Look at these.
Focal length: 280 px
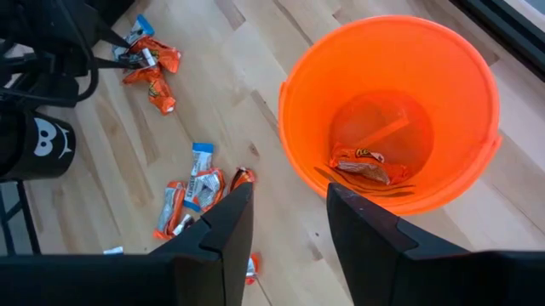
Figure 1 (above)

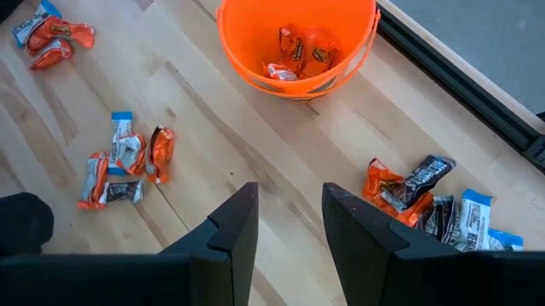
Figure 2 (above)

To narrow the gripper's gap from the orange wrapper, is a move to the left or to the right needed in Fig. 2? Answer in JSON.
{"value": "left"}
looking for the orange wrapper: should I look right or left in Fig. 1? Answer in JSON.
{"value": "left"}
